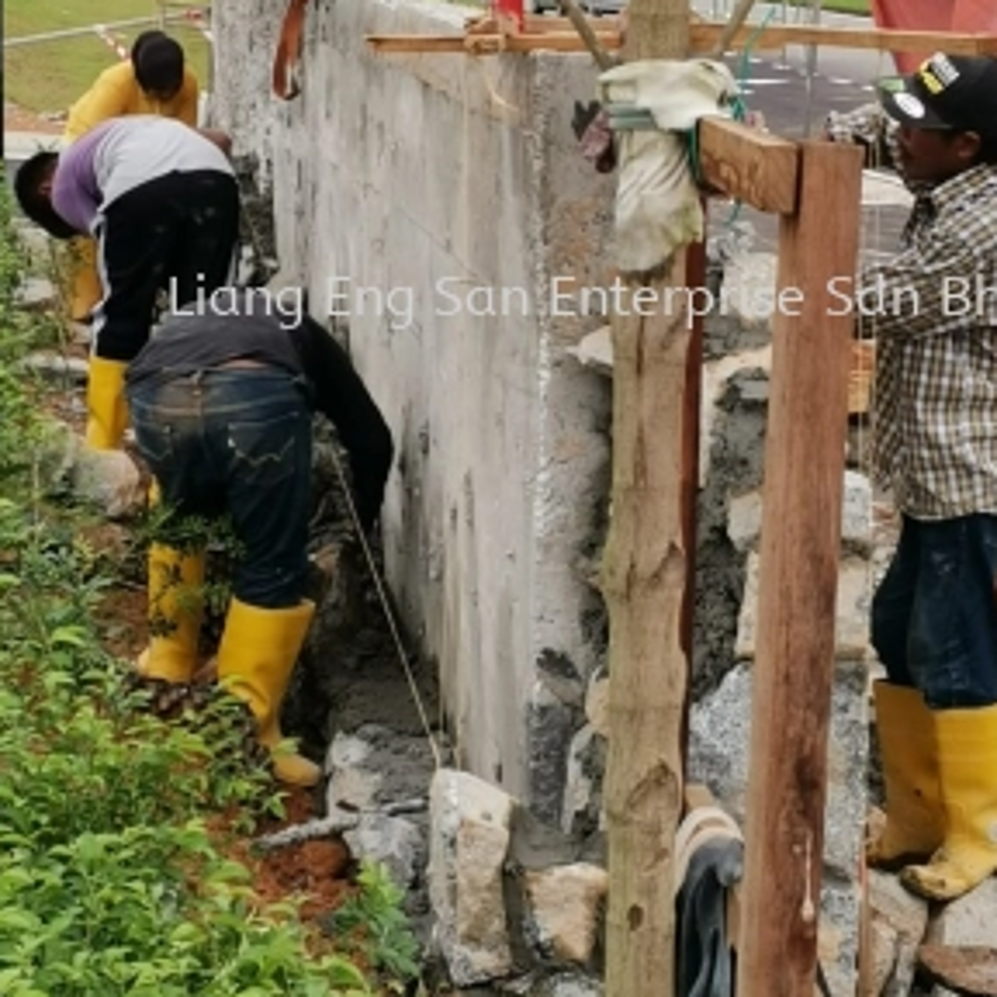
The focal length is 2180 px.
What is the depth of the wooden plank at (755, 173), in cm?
231.6
